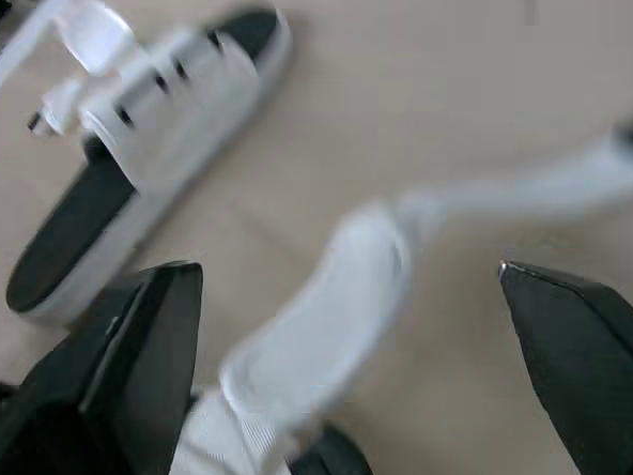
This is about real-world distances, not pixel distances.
<question>What is the distance between the spot at (158,126) and the spot at (327,469), measured point to point?</question>
<answer>19.5 centimetres.</answer>
<question>How far is the spot at (147,187) from me, looking through this camera?</question>
<answer>24.8 centimetres.</answer>
<question>How far into the scene is the spot at (258,36), counting from the camera?</question>
<answer>26.3 centimetres.</answer>
<question>What is the distance between the camera and the spot at (327,469)?</question>
<answer>14.2 centimetres.</answer>
<question>How far from the camera would you say the spot at (158,126) is?</question>
<answer>23.4 centimetres.</answer>
<question>The spot at (102,352) and the spot at (103,129): which of them is farther from the lens?</question>
<answer>The spot at (103,129).</answer>
